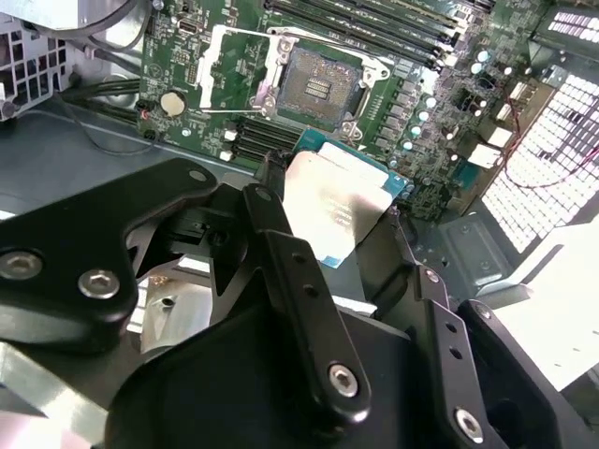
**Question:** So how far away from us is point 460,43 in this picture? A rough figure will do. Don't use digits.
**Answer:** twenty-eight centimetres

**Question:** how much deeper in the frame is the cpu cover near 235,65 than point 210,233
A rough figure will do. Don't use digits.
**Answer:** nineteen centimetres

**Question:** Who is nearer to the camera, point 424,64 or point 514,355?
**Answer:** point 514,355

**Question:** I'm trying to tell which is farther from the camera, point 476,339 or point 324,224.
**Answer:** point 324,224

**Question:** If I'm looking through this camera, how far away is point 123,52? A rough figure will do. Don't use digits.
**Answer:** thirty-one centimetres

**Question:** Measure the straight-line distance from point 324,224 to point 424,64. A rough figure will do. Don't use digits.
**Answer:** twenty-one centimetres

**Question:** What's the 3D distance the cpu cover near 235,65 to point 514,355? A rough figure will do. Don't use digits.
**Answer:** twenty-eight centimetres

